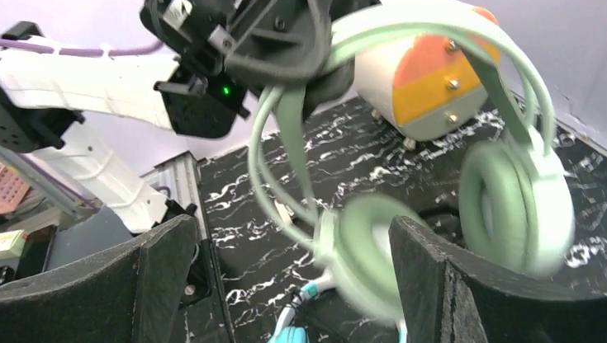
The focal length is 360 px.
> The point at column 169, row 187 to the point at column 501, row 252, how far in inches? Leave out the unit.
30.2
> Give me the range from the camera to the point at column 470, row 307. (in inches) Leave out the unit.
2.9
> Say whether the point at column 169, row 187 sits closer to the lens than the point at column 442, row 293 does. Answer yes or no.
no
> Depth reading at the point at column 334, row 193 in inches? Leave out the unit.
27.9
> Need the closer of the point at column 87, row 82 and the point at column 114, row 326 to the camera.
point at column 114, row 326
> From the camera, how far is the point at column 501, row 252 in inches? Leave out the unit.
9.3
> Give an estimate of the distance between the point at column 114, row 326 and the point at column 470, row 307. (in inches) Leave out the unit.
3.2
